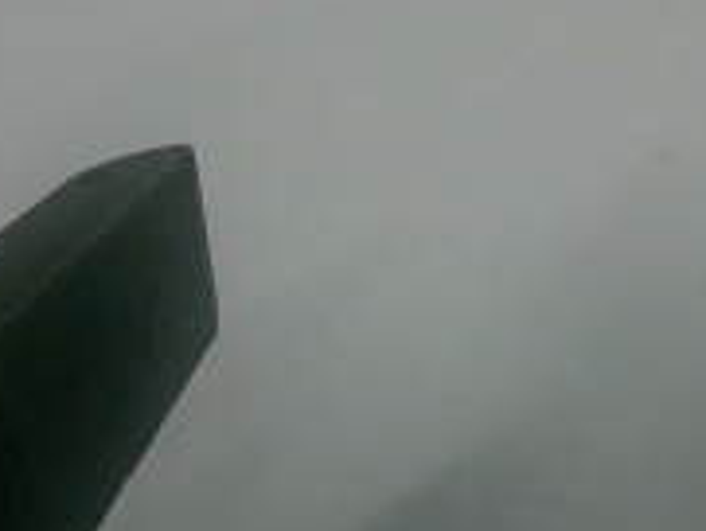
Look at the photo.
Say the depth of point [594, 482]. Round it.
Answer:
around 0.11 meters
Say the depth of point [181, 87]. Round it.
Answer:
around 0.18 meters
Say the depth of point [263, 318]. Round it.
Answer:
around 0.14 meters
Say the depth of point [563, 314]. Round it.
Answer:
around 0.13 meters
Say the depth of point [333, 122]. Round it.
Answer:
around 0.17 meters
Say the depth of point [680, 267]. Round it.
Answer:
around 0.13 meters
